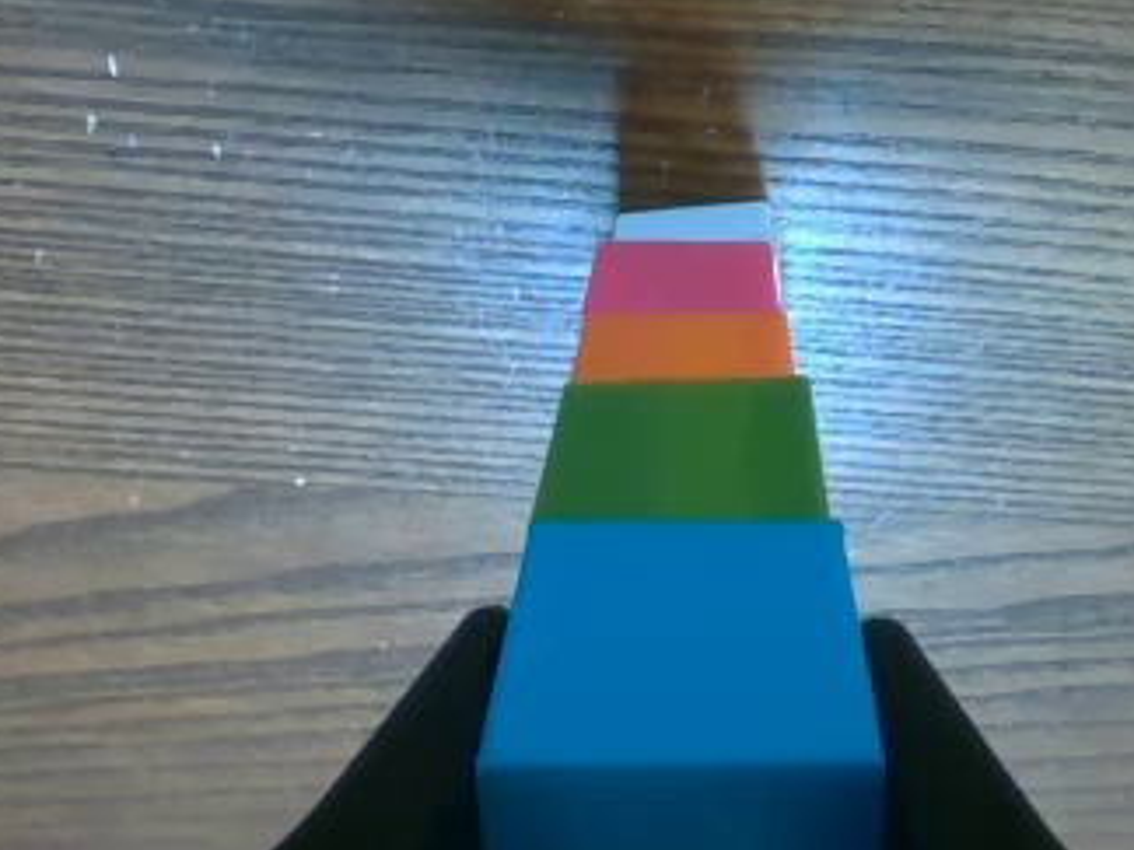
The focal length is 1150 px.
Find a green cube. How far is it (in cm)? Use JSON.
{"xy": [698, 449], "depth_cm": 10.4}
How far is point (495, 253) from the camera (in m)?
0.196
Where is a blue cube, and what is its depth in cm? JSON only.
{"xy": [684, 736], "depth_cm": 7.4}
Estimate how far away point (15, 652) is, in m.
0.233
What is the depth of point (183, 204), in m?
0.192
